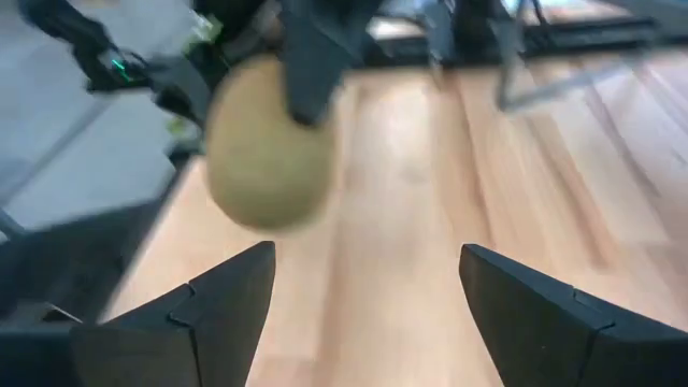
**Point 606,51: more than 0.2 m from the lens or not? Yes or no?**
yes

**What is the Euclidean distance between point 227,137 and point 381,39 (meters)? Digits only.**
0.47

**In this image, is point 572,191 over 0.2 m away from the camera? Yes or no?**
yes

